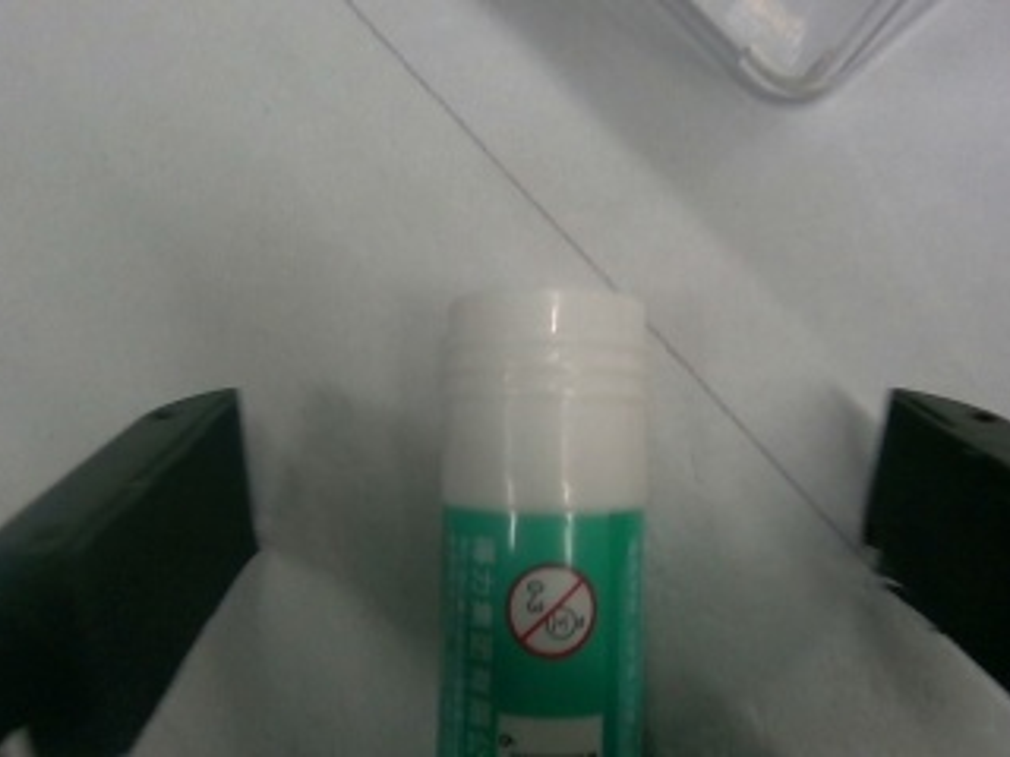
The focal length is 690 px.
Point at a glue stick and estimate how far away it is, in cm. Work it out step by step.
Location: (544, 522)
Opposite edges: (442, 521), (644, 523)
Size in pixels = √((644 − 442)² + (523 − 521)²) = 202 px
Physical size ≈ 2.4 cm
Distance from the camera = focal length × physical size / size in pixels = 690 × 2.4 / 202 = 8.2 cm
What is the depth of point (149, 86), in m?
0.111
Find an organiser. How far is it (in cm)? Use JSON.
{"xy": [790, 39], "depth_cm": 10.7}
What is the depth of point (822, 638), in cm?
9.9
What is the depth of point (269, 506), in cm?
10.4
